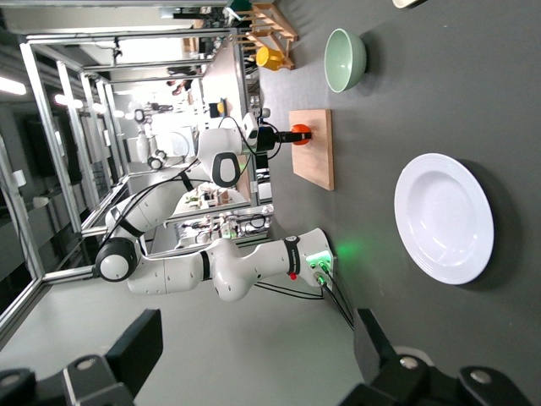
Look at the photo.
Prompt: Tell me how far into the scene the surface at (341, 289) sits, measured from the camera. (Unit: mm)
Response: Close to 1050 mm.

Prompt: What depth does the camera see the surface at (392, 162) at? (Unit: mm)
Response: About 691 mm from the camera.

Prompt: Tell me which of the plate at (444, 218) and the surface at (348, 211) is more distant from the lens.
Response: The surface at (348, 211) is farther.

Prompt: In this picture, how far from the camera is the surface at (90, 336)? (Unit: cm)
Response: Somewhere near 111.1 cm.

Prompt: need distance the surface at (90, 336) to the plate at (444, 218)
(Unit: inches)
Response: Best guess: 45.4 in.

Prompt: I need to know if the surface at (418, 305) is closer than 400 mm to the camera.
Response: No.

